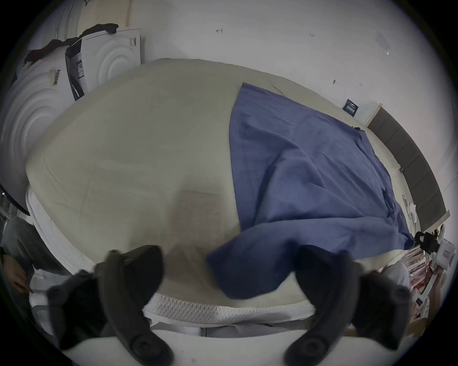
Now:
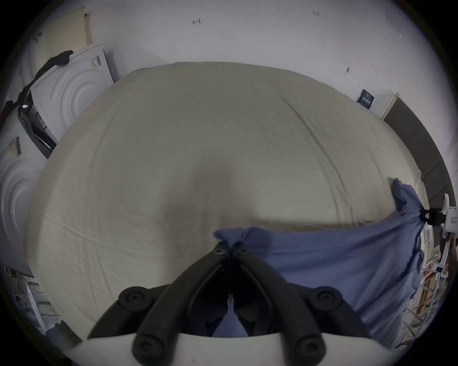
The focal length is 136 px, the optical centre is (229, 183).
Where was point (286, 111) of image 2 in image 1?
[274, 90]
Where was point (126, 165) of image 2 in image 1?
[177, 89]
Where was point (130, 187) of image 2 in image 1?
[181, 94]
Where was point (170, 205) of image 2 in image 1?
[208, 100]
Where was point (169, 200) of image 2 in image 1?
[207, 99]
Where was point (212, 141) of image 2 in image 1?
[230, 89]
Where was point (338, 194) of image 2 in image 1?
[303, 120]
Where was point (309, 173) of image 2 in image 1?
[284, 108]
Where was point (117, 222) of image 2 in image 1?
[170, 103]
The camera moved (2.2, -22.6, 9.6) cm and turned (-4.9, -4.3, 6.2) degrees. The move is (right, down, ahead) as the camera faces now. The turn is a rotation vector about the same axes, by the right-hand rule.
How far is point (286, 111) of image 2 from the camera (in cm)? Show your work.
In image 1: (274, 90)
Lens distortion: too large to triangulate
Depth by eye ≈ 26.1 cm
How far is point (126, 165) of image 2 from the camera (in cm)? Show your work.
In image 1: (177, 89)
Lens distortion: too large to triangulate
Depth by eye ≈ 17.6 cm
